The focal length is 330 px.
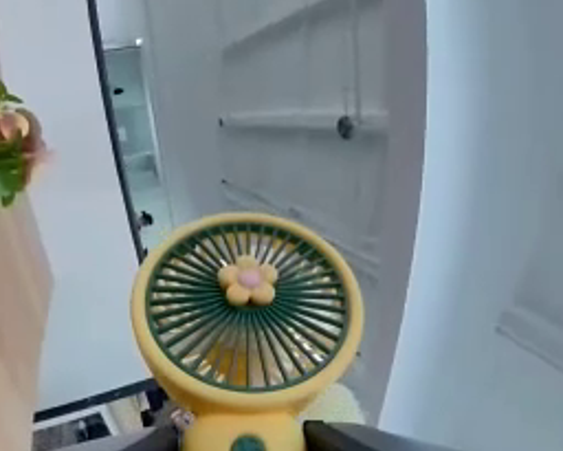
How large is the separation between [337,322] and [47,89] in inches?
33.71

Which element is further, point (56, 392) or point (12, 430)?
point (56, 392)

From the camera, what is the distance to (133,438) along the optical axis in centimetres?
6.9

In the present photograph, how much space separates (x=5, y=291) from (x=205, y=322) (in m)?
0.49

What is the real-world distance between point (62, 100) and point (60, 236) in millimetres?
338

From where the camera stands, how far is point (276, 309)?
98 millimetres

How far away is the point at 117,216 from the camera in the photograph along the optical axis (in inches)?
31.10

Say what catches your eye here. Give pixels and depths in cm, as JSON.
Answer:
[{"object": "fan", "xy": [240, 366], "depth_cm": 8.9}]

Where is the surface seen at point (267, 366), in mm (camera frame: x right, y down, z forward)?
(-4, 40, 90)

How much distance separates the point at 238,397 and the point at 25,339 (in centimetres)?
55.9

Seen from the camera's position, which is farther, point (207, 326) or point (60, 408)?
point (60, 408)

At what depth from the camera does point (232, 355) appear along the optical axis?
0.294 feet

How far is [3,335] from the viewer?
1.147 ft

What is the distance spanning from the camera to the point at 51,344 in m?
0.79

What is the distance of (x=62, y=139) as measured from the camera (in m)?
0.69

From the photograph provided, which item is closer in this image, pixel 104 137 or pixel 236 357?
pixel 236 357

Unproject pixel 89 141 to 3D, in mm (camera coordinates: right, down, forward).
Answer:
(-455, -213, 718)

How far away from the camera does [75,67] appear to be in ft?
2.18
